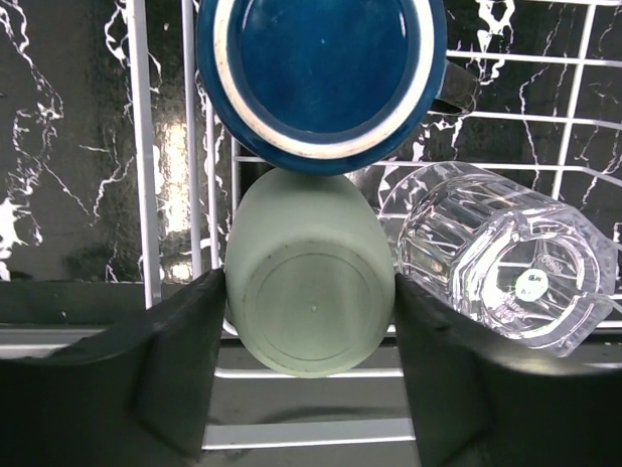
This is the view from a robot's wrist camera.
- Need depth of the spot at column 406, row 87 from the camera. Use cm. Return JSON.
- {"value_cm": 12.6}
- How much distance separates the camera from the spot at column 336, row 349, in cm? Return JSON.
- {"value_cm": 12.4}
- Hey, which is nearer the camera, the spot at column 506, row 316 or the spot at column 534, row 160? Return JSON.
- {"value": "spot at column 506, row 316"}
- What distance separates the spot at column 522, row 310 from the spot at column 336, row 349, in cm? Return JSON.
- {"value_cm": 7.8}
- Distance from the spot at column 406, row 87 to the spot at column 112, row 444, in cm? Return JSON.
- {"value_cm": 12.2}
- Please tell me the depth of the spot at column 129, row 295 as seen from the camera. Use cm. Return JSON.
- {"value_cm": 24.4}
